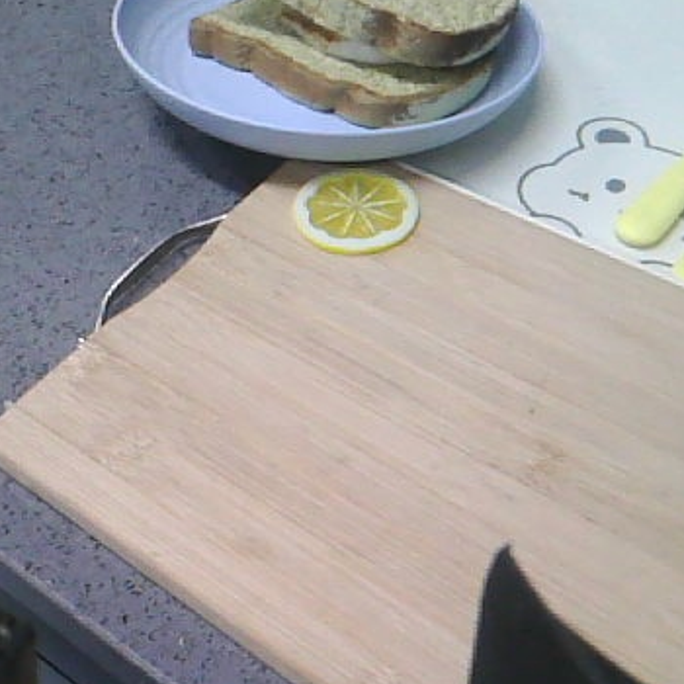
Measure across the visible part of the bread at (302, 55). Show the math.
True size ~ 15.1 cm
Edges: (192, 23), (464, 104)
Size in the image = sqrt((464 - 192)**2 + (104 - 23)**2) = 284 px
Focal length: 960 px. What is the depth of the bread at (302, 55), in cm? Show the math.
Depth = focal length * true size / size in the image = 960 * 15.1 / 284 = 51.0 cm
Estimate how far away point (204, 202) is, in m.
0.49
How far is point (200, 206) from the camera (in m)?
0.48
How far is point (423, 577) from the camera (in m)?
0.34
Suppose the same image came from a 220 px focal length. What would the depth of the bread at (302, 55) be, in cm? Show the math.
Depth = focal length * true size / size in the image = 220 * 15.1 / 284 = 11.7 cm
